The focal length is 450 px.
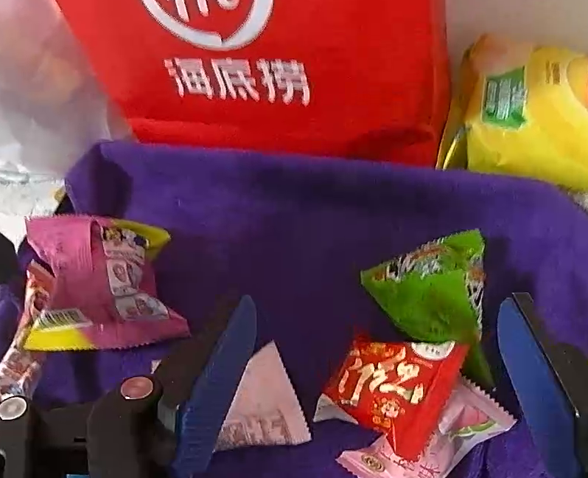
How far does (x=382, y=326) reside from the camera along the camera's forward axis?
9.25 inches

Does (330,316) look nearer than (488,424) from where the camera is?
No

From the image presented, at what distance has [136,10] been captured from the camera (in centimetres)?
21.9

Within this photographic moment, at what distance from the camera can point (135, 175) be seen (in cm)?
32.9

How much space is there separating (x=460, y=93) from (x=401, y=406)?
7.64 inches

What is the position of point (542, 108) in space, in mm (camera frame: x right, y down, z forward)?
(145, -75, 230)

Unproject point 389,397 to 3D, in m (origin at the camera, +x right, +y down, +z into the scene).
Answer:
(0.038, 0.068, 0.182)

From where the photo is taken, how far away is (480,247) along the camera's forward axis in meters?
0.215

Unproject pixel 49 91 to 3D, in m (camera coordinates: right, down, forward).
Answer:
(-0.193, -0.103, 0.298)

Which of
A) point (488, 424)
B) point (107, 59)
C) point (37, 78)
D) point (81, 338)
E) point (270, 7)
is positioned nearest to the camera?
point (488, 424)

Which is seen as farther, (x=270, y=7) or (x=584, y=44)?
(x=584, y=44)

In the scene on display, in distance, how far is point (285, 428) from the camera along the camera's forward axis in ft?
0.698

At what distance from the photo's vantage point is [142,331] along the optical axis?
245 millimetres

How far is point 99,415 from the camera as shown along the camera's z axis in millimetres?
74

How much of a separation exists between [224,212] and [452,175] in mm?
149

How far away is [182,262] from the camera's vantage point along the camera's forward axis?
0.291 metres

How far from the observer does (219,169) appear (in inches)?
11.53

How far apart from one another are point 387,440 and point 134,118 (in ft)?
0.869

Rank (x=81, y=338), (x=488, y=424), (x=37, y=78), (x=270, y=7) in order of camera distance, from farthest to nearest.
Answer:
(x=37, y=78) > (x=81, y=338) > (x=270, y=7) > (x=488, y=424)

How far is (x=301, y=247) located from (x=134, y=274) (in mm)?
100

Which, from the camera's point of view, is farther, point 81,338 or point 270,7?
point 81,338

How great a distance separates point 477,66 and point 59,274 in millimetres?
284
